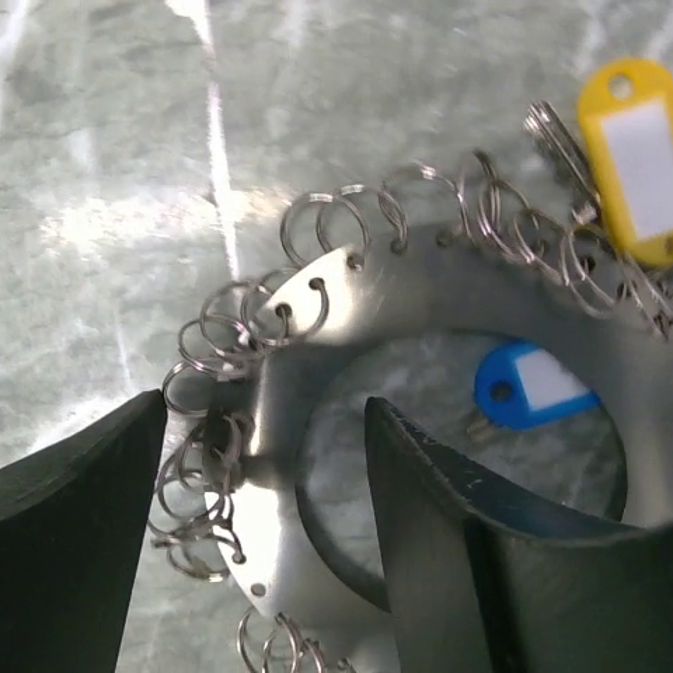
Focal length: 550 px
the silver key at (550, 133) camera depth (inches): 5.2
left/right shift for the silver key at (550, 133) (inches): right by 2.8
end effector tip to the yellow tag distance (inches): 4.3
